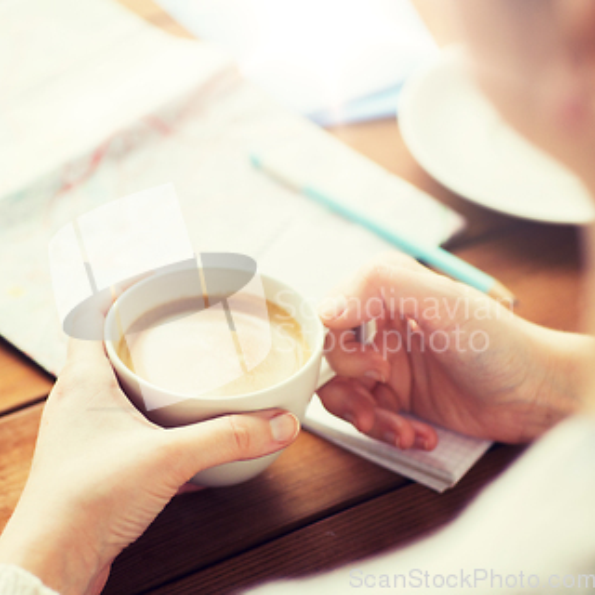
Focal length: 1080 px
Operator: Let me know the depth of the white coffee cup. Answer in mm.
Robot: 400
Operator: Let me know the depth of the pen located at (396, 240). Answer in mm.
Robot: 555
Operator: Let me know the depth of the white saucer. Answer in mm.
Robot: 621
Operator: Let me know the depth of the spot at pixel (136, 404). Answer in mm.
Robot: 410
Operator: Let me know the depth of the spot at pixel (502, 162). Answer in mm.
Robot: 616
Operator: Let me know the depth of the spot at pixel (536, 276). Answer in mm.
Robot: 543
